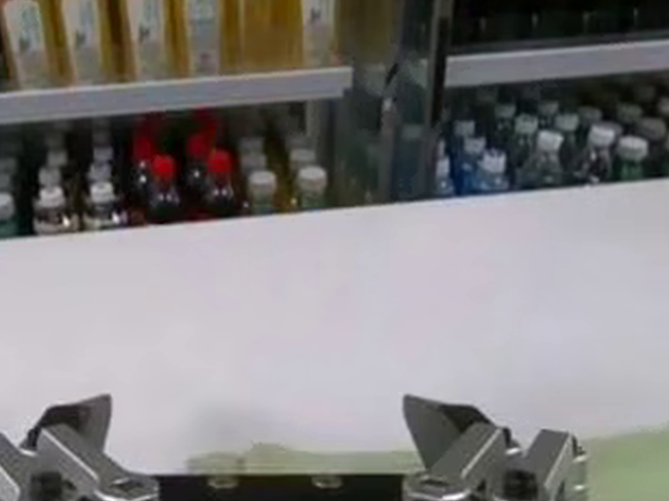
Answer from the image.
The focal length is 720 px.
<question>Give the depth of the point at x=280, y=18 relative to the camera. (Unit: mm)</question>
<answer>911 millimetres.</answer>
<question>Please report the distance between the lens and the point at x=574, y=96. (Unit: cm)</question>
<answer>Close to 129.8 centimetres.</answer>
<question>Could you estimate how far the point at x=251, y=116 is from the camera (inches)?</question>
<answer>Roughly 45.4 inches from the viewpoint.</answer>
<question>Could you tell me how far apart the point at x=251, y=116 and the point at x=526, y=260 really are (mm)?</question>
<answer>approx 827 millimetres</answer>
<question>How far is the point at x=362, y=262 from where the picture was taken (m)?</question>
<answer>Approximately 0.382 metres.</answer>
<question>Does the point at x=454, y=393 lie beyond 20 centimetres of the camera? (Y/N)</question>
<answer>Y</answer>
